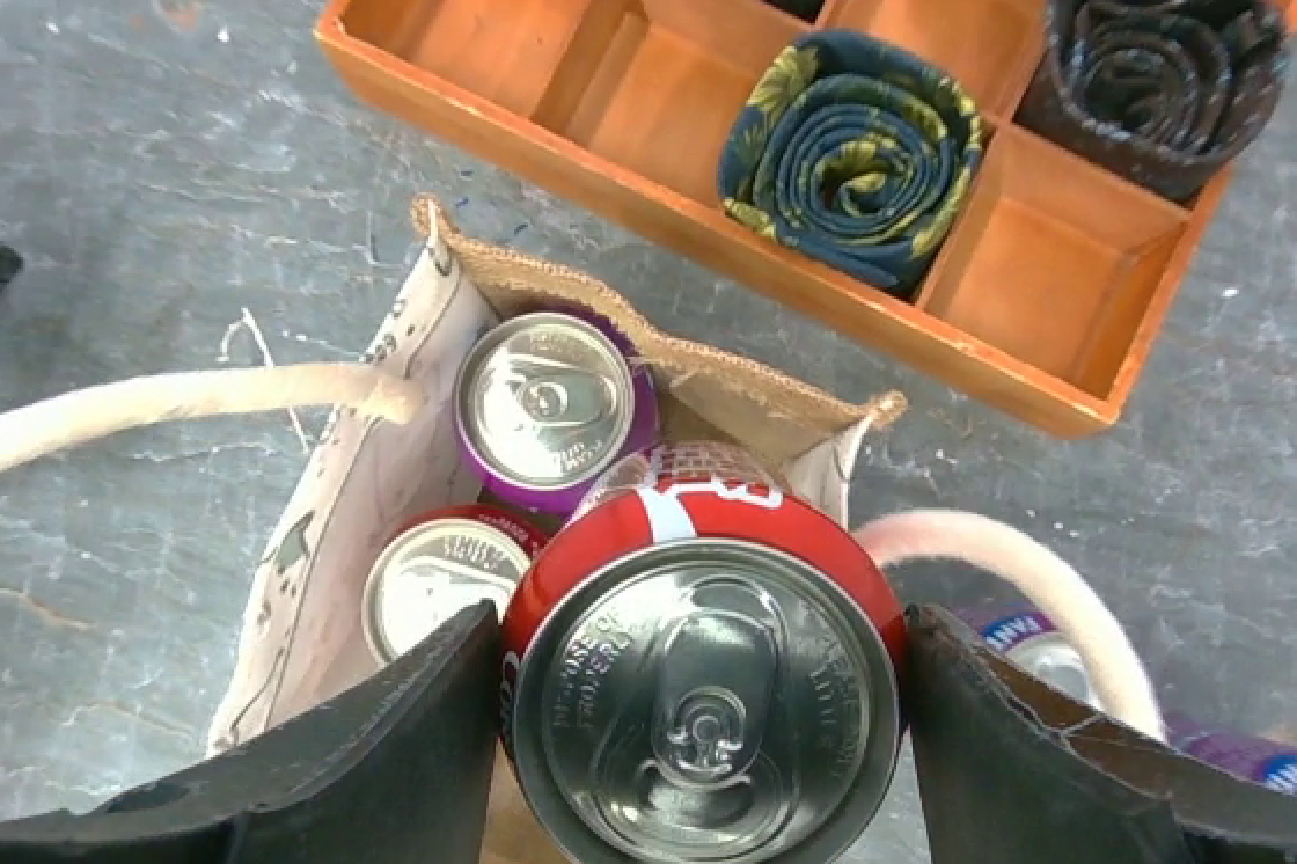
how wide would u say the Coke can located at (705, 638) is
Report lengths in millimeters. Looks like 60mm.
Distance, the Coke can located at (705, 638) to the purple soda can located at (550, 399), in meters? Looks like 0.168m.
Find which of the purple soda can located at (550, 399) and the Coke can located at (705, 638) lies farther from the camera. The purple soda can is the more distant one.
